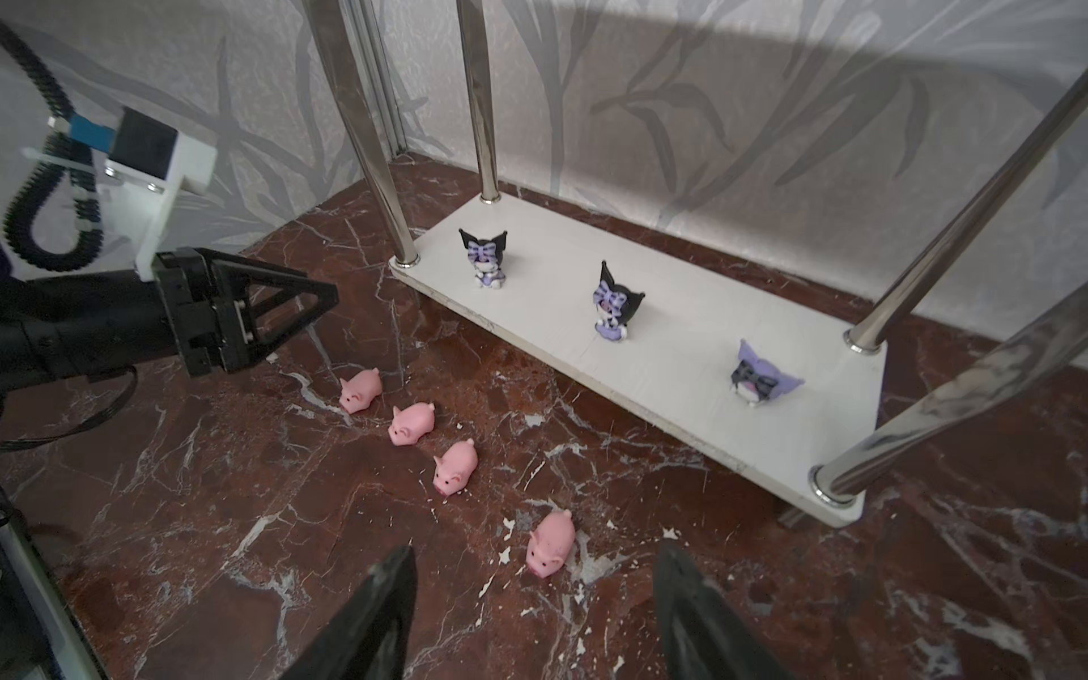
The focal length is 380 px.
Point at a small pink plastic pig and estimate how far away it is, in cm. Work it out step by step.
Pixel: (553, 534)
Endpoints: (530, 533), (569, 550)
Size in the image = √((569 − 530)² + (550 − 533)²) = 43 px
Physical size ≈ 3.3 cm
Depth = focal length × physical size / size in the image = 380 × 3.3 / 43 = 29.2 cm
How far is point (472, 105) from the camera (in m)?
0.455
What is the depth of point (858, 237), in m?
0.493
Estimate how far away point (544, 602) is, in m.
0.302
